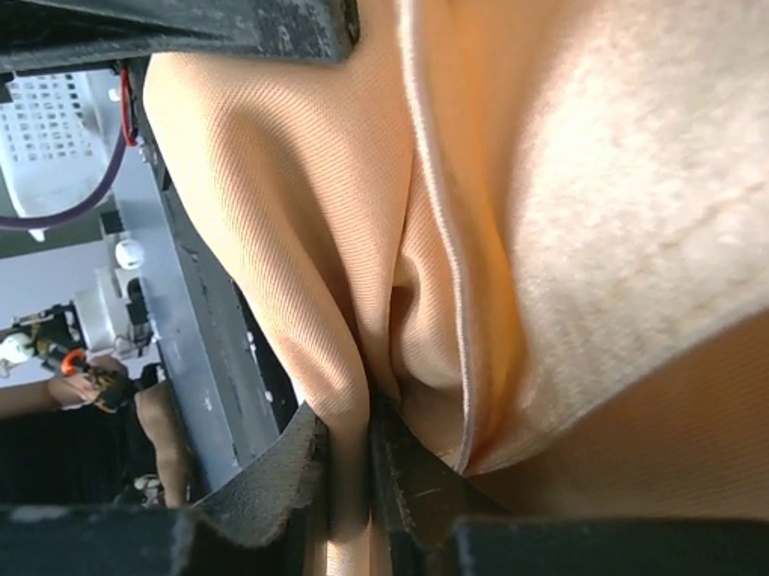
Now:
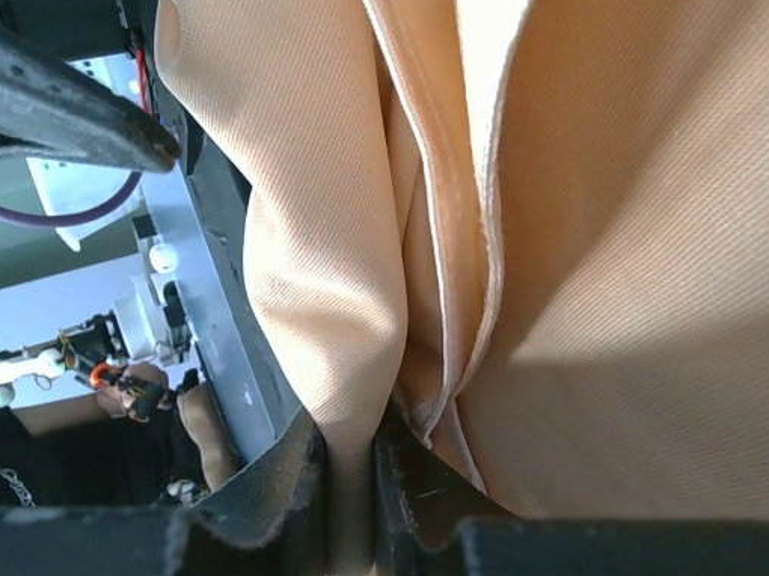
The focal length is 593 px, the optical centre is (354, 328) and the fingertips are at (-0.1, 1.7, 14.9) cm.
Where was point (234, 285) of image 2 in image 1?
[202, 300]
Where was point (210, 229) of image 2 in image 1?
[182, 245]
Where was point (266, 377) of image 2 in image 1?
[226, 386]
